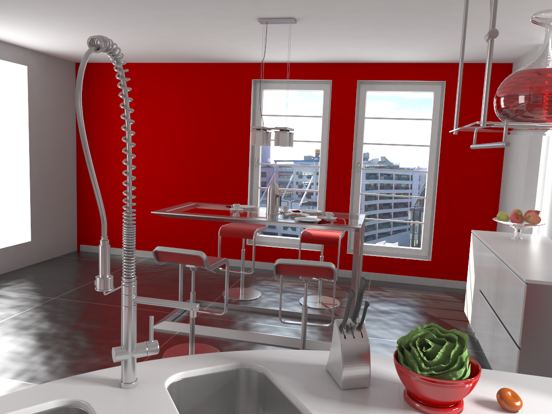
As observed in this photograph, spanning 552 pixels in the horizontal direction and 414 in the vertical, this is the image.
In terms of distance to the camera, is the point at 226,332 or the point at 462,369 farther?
the point at 226,332

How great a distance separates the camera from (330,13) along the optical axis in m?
3.67

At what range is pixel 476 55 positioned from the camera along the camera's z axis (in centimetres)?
498

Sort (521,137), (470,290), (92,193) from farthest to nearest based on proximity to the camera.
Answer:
(92,193)
(521,137)
(470,290)

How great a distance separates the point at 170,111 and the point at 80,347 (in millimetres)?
3504

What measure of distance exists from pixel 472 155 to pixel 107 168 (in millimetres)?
4695

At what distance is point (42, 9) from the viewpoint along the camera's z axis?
3889 mm

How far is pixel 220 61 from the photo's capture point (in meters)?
5.92

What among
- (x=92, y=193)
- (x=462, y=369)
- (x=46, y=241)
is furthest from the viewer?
(x=92, y=193)

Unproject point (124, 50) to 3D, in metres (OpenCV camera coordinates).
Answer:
(-1.74, -1.80, 5.51)

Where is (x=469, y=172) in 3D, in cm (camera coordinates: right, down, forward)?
(223, -40, 551)

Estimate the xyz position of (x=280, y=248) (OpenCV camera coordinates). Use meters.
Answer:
(0.05, 0.53, 6.12)

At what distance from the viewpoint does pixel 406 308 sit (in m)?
4.87

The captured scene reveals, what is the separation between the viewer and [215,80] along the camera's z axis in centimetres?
607

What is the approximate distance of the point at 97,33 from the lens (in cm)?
466

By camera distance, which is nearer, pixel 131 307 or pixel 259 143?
pixel 131 307

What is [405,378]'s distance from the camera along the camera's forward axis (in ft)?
4.15

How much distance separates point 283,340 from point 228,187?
279 cm

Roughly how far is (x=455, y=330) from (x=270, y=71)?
5.03m

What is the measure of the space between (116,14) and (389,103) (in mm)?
3248

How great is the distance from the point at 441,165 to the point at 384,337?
7.88ft

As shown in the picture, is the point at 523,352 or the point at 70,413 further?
the point at 523,352

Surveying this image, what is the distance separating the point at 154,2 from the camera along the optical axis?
3567mm
